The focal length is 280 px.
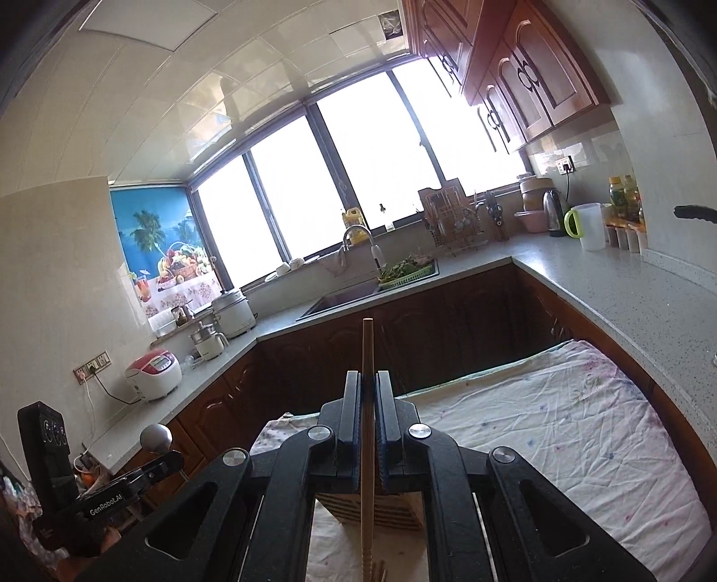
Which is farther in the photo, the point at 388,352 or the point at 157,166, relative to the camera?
the point at 157,166

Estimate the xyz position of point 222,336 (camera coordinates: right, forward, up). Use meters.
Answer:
(-0.845, 1.487, -0.176)

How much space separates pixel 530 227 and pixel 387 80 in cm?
146.5

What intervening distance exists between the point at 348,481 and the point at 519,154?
2.12 meters

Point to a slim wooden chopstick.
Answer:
(368, 349)

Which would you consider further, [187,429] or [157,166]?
[157,166]

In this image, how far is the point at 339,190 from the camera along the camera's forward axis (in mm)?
1895

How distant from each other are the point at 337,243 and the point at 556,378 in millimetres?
1801

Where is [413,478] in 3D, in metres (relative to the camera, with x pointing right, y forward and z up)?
(0.014, 0.065, -0.047)

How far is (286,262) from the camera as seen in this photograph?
2.17m

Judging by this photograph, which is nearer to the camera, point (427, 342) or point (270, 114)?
point (427, 342)

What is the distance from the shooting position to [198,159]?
187.8 centimetres

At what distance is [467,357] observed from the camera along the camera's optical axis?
1.30 metres

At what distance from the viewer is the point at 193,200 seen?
2.10 meters

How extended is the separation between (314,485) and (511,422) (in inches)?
17.06

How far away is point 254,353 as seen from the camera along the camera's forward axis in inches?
59.19

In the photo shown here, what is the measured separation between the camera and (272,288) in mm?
2083

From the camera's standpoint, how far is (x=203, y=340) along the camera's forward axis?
56.21 inches
